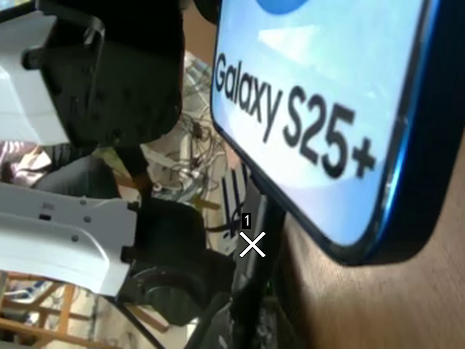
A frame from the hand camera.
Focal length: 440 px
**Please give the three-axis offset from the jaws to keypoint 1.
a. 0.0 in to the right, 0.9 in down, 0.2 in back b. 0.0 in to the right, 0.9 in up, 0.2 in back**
b

